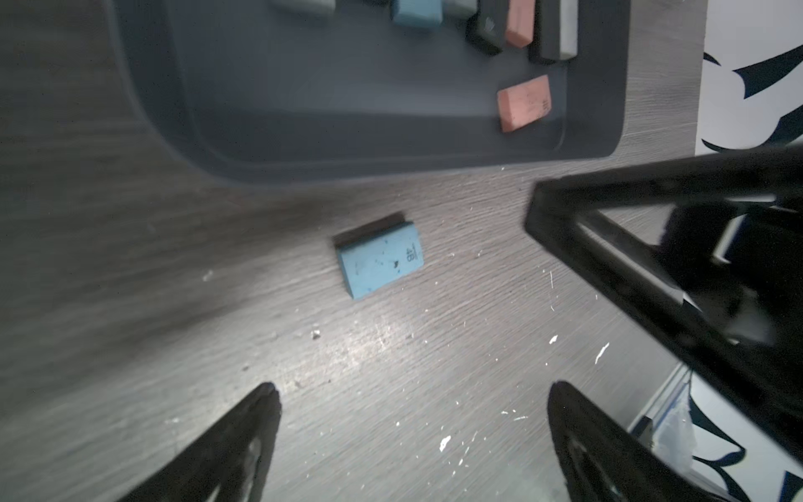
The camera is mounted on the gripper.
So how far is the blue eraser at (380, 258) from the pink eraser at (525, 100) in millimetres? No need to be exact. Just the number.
139
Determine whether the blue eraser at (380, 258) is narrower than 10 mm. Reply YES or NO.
NO
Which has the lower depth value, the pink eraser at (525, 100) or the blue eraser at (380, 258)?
blue eraser
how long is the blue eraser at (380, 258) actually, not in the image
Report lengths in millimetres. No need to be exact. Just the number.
45
